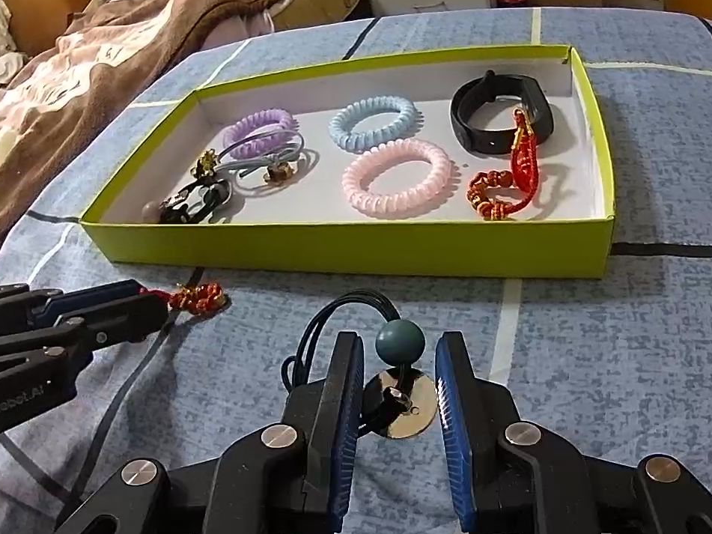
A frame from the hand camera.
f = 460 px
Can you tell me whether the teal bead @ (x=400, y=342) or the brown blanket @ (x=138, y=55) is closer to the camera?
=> The teal bead, I think.
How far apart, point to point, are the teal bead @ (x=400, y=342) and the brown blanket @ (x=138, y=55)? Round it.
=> Just about 97 cm.
